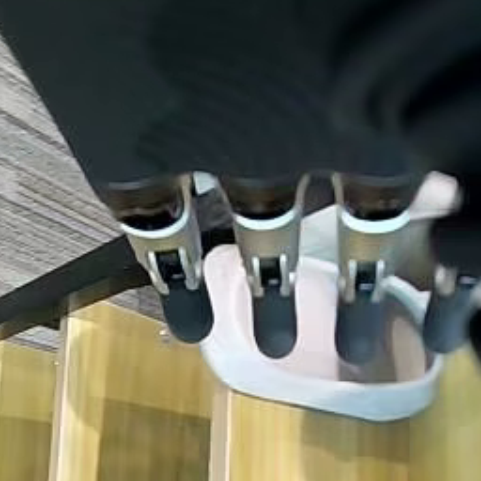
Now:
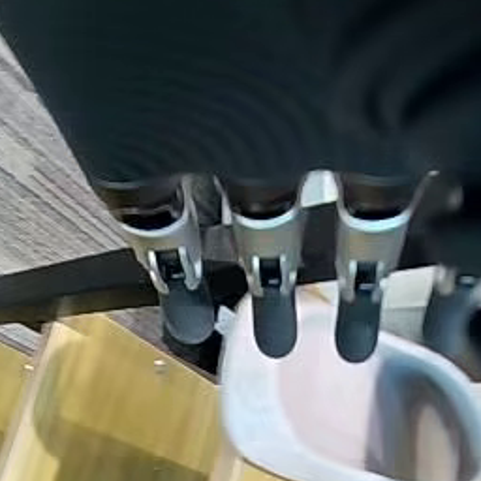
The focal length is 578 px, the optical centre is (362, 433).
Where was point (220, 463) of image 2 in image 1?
[217, 400]
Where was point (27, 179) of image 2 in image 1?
[14, 195]
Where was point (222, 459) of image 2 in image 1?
[217, 396]
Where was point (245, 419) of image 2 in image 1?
[228, 357]
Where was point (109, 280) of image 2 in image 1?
[106, 271]
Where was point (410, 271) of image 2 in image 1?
[322, 210]
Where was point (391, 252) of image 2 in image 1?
on the gripper
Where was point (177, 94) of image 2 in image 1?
on the gripper
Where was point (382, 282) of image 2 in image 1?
on the gripper
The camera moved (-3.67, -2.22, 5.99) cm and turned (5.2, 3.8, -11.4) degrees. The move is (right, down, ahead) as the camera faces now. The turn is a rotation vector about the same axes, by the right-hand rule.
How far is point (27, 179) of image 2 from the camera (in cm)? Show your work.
Same point in image 1: (14, 195)
Lens distortion: small
Corrected for the turn = (14, 195) rotated by (-5.2, -3.8, 11.4) degrees = (24, 179)
Disparity in x = 24 - 27 = -3 px, too small to triangulate
Estimated depth ~ 59.1 cm
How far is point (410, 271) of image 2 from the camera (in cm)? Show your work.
Same point in image 1: (322, 210)
Lens distortion: small
Corrected for the turn = (322, 210) rotated by (-5.2, -3.8, 11.4) degrees = (324, 260)
Disparity in x = 324 - 410 = -86 px
Pixels from centre = 324 - 362 = -38 px
Depth = (focal length * move right - pixels from centre * move ahead) / disparity = (578 * (-3.67) - (-38) * 5.99) / (-86) = (-2121.26 - (-227.62)) / (-86) = -1893.64 / (-86) = 22.0 cm
